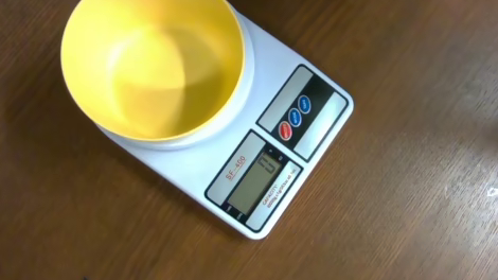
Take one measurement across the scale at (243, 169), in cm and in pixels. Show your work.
True span ≈ 15.1 cm
Edges: (180, 188), (283, 44)
Apparent span = √((283 - 180)² + (188 - 44)²) = 177 px
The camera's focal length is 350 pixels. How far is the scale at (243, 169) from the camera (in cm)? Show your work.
Distance = focal length · true span / apparent span = 350 · 15.1 / 177 = 29.9 cm
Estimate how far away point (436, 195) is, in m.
0.313
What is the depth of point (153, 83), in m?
0.268
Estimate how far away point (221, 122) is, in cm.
26.8
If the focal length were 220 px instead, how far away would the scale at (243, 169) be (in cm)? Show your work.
Distance = focal length · true span / apparent span = 220 · 15.1 / 177 = 18.8 cm
